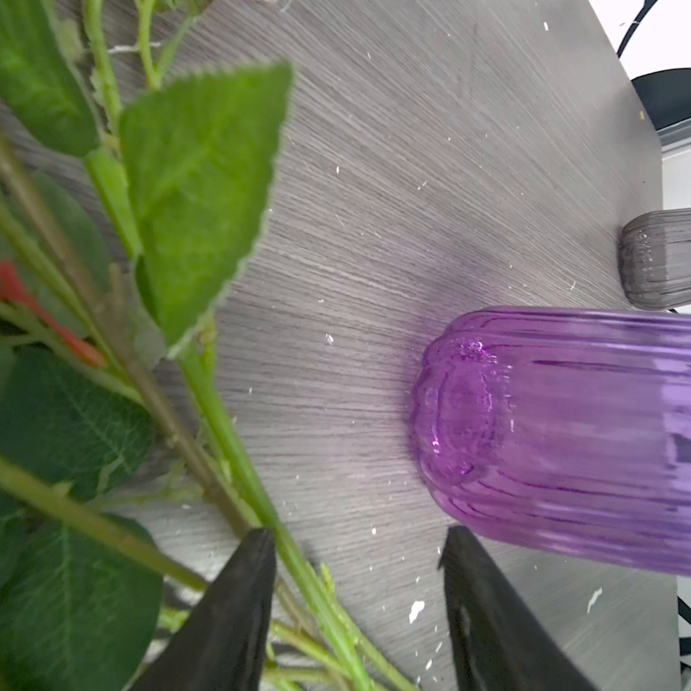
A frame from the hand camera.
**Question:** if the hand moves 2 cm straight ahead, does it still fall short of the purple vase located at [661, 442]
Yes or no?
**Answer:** Yes

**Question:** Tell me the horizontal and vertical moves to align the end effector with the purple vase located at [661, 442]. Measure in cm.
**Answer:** right: 9.9, up: 0.3

